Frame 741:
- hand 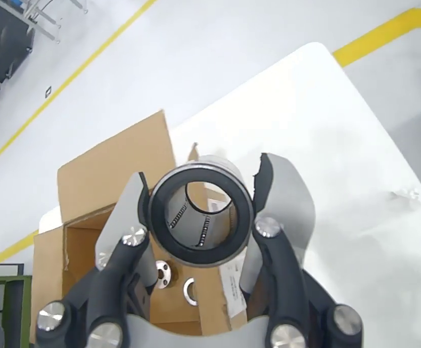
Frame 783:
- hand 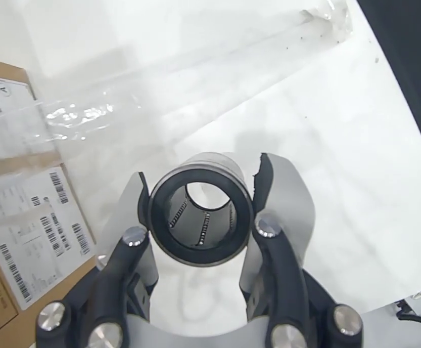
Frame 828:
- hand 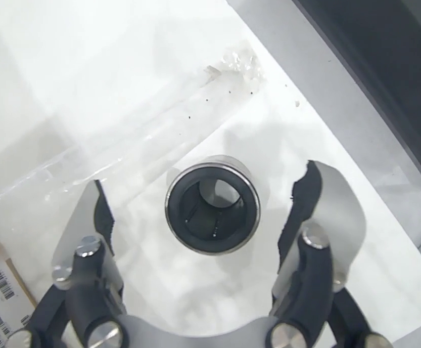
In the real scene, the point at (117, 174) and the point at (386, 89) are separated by 0.8 m, point to point.
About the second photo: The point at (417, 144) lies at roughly 0.2 m from the camera.
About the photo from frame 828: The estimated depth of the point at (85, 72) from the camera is 0.2 m.
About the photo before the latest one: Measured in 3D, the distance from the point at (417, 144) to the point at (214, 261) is 0.2 m.
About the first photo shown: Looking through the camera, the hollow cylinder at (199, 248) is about 0.1 m away.
